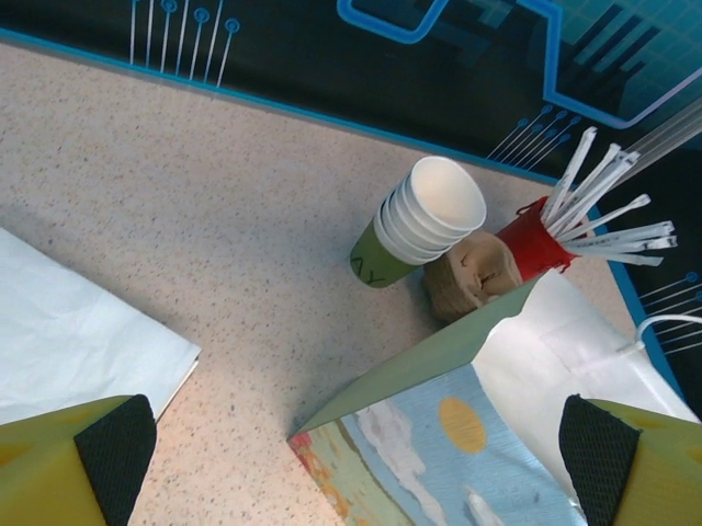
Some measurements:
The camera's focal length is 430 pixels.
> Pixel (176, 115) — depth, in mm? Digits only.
534
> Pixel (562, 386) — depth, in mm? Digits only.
315
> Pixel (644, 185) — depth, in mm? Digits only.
835
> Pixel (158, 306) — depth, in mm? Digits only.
417
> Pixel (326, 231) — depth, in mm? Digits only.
552
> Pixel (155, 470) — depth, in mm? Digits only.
353
